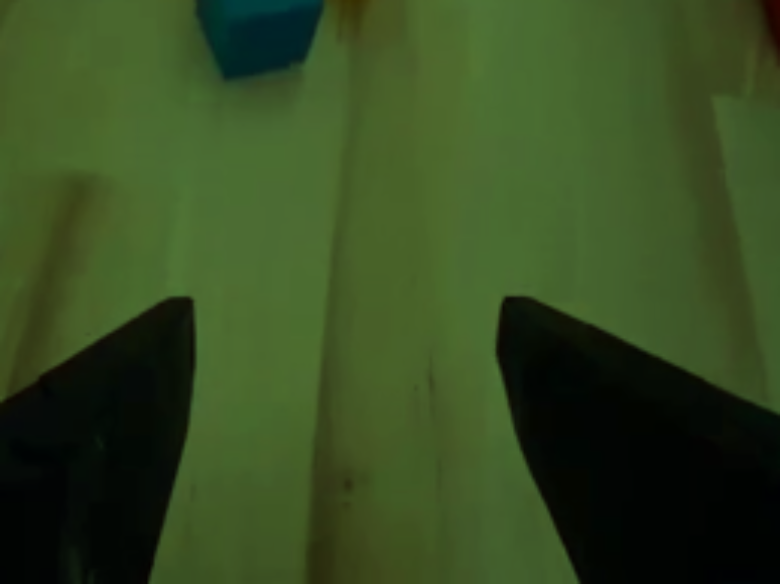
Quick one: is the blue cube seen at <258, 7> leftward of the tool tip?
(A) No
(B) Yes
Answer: (B)
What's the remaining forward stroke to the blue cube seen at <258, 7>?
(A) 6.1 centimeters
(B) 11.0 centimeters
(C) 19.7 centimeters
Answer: (B)
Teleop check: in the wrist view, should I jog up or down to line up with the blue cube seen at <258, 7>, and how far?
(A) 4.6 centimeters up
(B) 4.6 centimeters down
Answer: (A)
